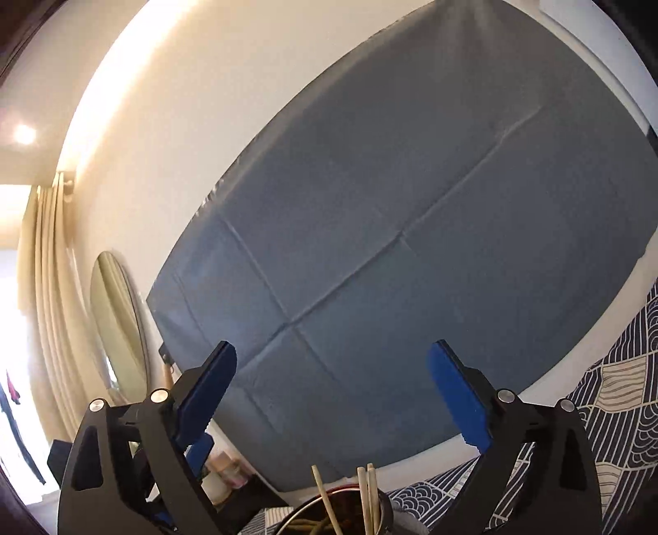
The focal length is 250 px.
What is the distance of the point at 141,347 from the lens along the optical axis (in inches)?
22.13

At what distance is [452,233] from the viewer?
0.956 feet

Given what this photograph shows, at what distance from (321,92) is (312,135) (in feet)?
0.286

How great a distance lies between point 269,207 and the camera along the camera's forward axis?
0.386 meters

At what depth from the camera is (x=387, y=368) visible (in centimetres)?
33.4

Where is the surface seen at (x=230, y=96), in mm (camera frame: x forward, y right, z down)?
(413, -210, -379)

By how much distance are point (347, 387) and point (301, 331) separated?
0.113 meters

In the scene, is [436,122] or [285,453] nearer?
[436,122]

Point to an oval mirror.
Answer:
(119,321)

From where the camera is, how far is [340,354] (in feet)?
1.175

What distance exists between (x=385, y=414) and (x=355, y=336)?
0.448 ft

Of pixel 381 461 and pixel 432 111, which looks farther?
pixel 381 461

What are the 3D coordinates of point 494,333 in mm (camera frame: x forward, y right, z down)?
(278, 220, 79)

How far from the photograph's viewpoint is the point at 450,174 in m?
0.285

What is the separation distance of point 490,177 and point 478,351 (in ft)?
0.762

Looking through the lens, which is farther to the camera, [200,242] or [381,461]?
[200,242]

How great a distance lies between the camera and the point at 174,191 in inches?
19.10

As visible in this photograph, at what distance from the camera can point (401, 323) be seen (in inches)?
12.71
